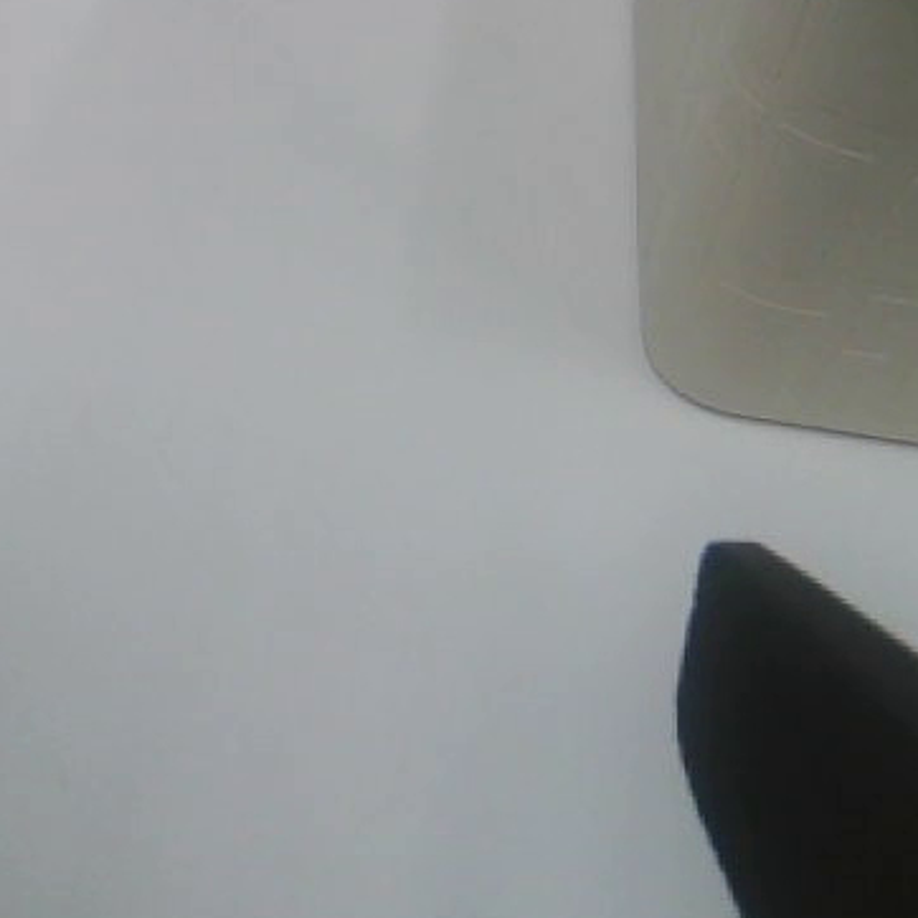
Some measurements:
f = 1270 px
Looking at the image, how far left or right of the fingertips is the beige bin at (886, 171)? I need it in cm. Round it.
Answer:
16 cm right
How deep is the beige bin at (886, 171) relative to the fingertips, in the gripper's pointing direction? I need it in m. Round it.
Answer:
0.24 m
